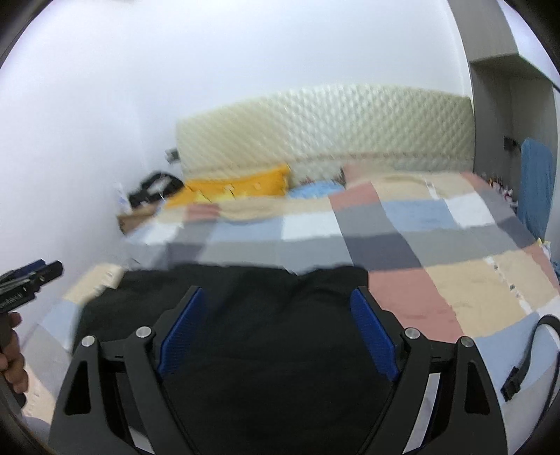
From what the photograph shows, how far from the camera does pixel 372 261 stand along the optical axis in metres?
0.497

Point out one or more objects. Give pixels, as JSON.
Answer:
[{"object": "black strap", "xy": [525, 368]}]

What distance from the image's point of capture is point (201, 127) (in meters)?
1.091

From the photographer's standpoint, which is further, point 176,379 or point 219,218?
point 219,218

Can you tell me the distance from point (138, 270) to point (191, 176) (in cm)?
100.3

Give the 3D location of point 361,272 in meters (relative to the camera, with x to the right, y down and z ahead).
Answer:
(0.129, 0.064, 0.316)

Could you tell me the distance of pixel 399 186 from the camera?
2.314ft

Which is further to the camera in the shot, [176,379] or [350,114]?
[350,114]

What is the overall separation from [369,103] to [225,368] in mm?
1099

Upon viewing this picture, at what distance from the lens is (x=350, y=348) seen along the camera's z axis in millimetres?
199

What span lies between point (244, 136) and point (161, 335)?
1136 mm

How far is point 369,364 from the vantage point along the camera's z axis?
0.183 metres

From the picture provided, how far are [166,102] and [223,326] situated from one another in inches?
59.72

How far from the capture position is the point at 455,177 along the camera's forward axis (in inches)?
25.64

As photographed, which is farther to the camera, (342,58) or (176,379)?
(342,58)

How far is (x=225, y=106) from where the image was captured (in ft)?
3.310

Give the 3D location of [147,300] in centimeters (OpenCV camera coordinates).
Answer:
(-19.3, 10.2, 26.5)

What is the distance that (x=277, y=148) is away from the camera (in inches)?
41.21
